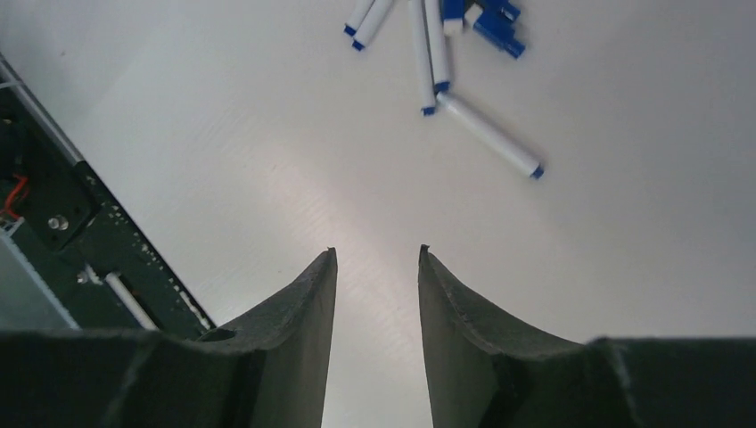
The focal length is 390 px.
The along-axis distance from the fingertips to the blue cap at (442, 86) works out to 13.5 cm.
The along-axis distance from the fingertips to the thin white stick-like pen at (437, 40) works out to 15.2 cm.
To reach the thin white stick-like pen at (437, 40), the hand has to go right.
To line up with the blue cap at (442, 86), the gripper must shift right.
